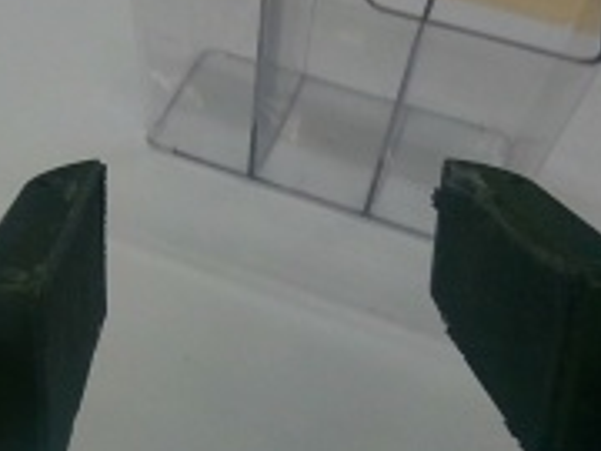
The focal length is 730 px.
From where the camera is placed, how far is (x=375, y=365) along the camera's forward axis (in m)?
0.223

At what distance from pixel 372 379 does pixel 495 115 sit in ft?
0.272

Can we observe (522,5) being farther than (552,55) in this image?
Yes

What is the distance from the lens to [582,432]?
0.250 feet

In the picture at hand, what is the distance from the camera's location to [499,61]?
0.185m

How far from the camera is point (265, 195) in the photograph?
10.05 inches

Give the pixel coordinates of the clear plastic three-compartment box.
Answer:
[375,8]

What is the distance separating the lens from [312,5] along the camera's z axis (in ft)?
0.623

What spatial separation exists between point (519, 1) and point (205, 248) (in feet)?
0.412

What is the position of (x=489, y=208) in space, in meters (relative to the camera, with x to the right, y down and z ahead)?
(0.022, -0.002, 0.088)

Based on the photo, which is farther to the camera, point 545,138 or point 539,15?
point 539,15

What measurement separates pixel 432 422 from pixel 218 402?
0.198 ft

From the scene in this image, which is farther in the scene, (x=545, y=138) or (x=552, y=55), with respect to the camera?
(x=545, y=138)

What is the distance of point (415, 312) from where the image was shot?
9.23 inches

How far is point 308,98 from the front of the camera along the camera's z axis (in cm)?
21.6

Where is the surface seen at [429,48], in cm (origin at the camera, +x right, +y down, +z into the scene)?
(3.2, -4.6, 18.9)

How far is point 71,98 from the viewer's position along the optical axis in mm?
271

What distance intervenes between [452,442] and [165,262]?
10.0 centimetres
